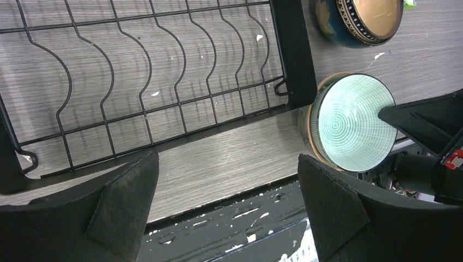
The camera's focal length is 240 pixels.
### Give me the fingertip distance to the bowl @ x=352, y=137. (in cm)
21.0 cm.

